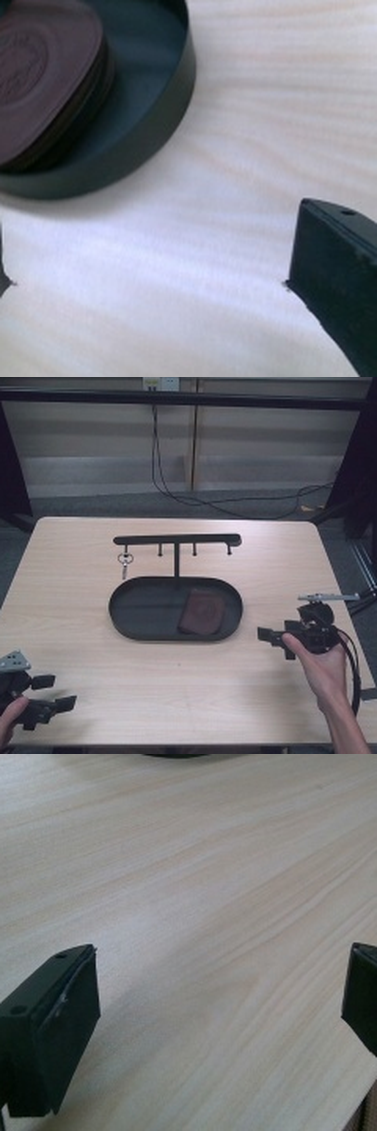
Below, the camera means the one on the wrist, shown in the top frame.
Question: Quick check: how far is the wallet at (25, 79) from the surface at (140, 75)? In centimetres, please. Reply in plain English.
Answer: Measured point to point, the wallet at (25, 79) and the surface at (140, 75) are 6.3 cm apart.

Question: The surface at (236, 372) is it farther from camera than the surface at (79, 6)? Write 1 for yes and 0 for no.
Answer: 0

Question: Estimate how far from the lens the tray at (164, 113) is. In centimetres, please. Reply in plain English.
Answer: The scene depth at the tray at (164, 113) is 19.7 cm.

